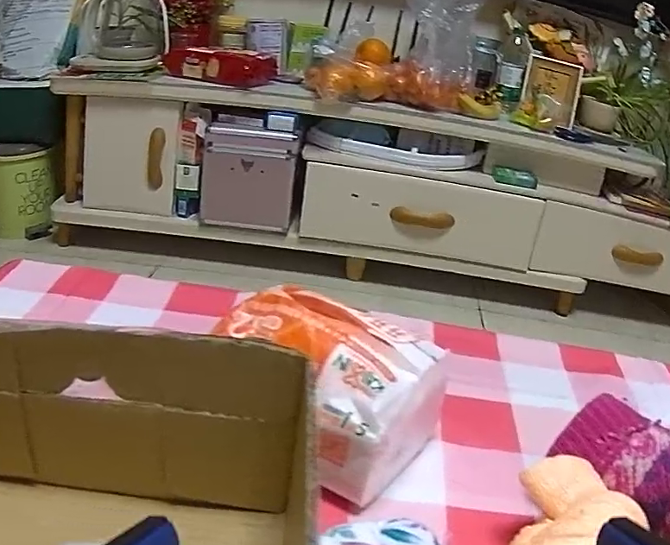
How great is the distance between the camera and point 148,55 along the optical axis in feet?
4.55

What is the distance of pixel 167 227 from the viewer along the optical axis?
144.1 cm

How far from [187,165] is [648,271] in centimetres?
109.1

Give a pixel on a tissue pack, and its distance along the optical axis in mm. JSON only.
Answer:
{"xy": [369, 389], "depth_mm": 307}

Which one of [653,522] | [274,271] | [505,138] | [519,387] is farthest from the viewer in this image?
[274,271]

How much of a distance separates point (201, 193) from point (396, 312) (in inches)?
19.76

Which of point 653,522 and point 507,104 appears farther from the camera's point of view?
point 507,104

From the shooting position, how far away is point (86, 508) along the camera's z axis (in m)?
0.29

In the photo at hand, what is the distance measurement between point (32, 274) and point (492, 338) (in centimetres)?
38.8

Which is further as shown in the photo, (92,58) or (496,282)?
(496,282)

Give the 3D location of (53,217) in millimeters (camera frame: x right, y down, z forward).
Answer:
(-681, -151, 1458)

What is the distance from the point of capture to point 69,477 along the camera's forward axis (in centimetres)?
29.9

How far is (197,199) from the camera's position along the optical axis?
1.44 m

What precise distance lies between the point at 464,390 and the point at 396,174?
0.97 metres

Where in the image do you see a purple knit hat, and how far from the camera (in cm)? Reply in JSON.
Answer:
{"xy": [654, 476], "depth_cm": 28.3}

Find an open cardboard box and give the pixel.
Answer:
[300,459]

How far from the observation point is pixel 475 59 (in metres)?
1.48

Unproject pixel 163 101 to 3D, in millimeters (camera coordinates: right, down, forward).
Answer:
(-376, -381, 1349)

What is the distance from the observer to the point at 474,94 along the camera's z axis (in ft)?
4.53

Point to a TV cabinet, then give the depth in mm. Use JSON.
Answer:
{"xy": [395, 182], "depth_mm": 1362}

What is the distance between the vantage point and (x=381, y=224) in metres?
1.40
